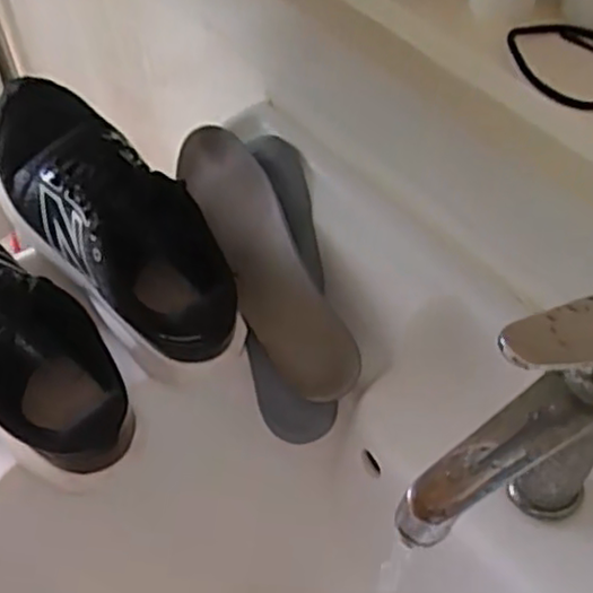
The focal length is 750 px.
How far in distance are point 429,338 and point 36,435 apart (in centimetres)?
28.4

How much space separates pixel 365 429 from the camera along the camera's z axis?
1.882 feet

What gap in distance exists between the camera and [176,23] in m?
1.24

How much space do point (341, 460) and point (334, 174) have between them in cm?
24.1

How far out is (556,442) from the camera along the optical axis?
38.0 centimetres

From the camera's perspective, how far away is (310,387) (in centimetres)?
58.5

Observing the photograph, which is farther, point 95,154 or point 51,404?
point 95,154

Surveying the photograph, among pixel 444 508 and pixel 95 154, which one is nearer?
pixel 444 508

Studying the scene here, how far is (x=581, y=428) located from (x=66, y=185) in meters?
0.41

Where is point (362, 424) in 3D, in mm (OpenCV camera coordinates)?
(51, 99, 576)

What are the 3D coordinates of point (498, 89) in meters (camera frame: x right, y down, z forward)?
(0.090, -0.090, 0.340)

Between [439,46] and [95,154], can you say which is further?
[95,154]

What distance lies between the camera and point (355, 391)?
590 millimetres

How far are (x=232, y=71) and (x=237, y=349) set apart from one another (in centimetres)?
75.6

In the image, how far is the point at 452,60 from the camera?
0.36 meters

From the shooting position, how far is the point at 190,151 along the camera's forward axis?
69.6 cm

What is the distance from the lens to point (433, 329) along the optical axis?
1.842ft

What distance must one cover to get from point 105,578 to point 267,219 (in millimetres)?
313

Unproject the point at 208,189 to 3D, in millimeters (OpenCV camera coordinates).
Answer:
(-74, -90, 676)

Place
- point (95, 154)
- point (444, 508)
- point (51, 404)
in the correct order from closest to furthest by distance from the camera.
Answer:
1. point (444, 508)
2. point (51, 404)
3. point (95, 154)

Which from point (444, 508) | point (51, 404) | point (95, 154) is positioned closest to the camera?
point (444, 508)

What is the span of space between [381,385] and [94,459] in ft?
0.71

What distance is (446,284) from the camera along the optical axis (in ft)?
1.84
